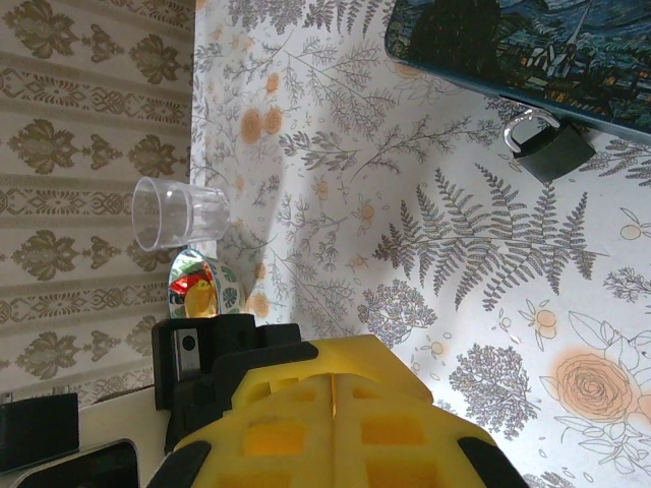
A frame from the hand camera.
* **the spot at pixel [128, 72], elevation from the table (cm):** 5.5
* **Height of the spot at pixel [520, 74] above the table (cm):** 7.5
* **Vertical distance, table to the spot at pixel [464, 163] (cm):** 0.0
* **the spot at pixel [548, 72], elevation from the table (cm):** 7.5
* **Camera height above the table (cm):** 26.3
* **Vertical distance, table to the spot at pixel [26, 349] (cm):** 18.1
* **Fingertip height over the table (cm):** 19.8
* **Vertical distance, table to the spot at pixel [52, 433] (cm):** 24.2
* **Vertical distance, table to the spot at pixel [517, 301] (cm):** 0.0
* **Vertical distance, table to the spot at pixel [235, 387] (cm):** 19.2
